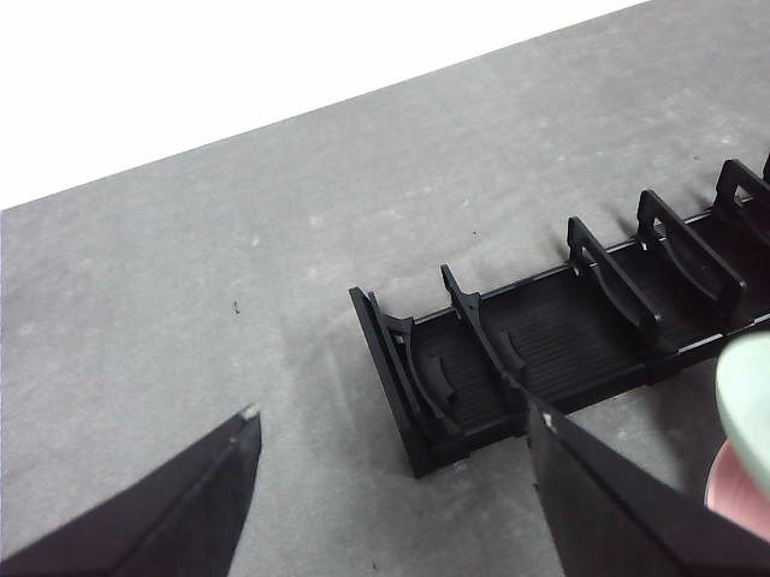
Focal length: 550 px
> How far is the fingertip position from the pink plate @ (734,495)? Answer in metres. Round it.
approximately 0.31 m
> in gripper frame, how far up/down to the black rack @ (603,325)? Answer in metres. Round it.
0.11 m down
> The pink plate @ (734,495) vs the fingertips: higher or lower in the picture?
lower
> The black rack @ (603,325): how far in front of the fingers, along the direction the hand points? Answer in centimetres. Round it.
approximately 29 cm
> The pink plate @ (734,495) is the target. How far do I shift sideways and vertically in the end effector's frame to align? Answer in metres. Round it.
0.21 m right, 0.16 m down
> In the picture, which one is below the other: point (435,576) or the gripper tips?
point (435,576)
